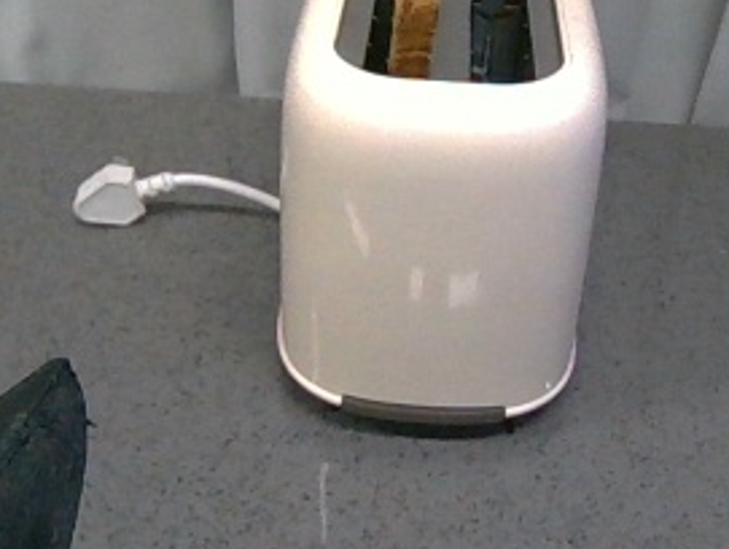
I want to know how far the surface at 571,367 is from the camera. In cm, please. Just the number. 48.8
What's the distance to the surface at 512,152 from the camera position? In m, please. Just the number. 0.391
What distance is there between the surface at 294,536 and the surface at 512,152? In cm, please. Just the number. 17.5
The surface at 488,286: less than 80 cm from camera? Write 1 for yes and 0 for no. 1
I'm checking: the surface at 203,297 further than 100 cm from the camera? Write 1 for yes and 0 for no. 0
